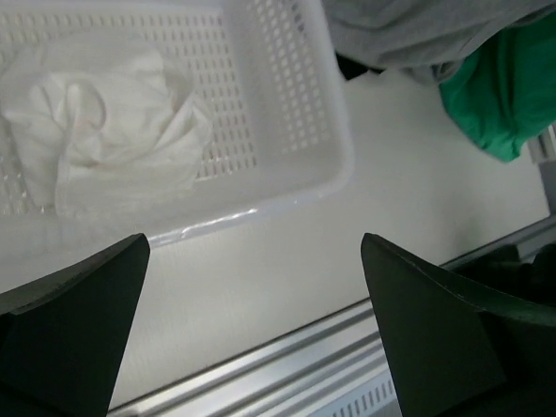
If you stood where the camera is, facing the same way, which way, right or left, would you turn your head to look straight at the white cloth at pixel column 110, row 120?
Left
Splitting the image down the middle and listing items per half, on which half's list, left or right, does the white cloth at pixel column 110, row 120 not appear?
Right
